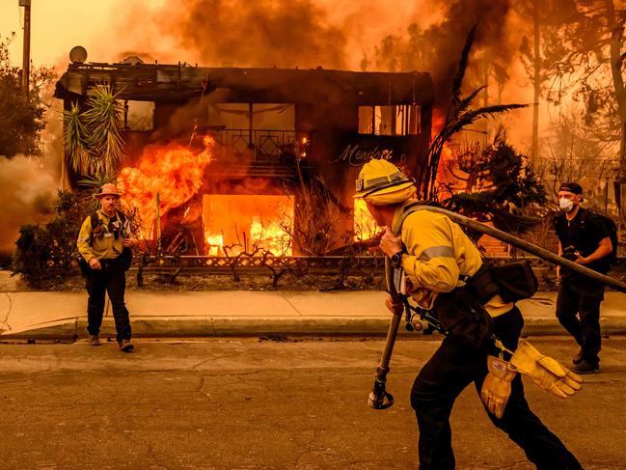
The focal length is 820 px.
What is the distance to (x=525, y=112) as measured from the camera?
1622 inches

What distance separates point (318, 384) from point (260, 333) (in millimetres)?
2606

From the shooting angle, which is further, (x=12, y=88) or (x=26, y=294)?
(x=12, y=88)

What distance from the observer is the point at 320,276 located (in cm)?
1240

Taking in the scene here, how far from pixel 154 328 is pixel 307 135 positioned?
1283 centimetres

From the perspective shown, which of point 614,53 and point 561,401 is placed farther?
point 614,53

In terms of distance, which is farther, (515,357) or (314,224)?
(314,224)

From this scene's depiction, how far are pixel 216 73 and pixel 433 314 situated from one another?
1748cm

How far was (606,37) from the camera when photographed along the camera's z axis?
1164 inches

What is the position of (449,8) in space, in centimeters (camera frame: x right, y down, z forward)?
(414, -686, 2483)

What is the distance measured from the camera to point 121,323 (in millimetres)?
7855

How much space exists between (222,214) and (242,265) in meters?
9.14

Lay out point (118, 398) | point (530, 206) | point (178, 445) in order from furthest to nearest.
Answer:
point (530, 206) → point (118, 398) → point (178, 445)

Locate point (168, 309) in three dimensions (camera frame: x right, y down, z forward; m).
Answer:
(-1.73, 0.89, 9.80)

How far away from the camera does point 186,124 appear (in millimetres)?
20359

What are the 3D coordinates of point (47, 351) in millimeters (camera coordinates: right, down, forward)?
(-2527, 1112, 7820)

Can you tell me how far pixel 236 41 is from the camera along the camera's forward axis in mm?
25438

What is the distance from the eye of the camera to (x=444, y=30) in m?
24.5

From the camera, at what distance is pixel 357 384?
6602 mm

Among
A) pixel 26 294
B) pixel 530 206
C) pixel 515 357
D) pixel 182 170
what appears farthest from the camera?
pixel 182 170

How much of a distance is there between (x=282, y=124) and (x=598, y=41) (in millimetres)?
13686

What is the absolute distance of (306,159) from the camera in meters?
21.0

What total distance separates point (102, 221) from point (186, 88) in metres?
12.9
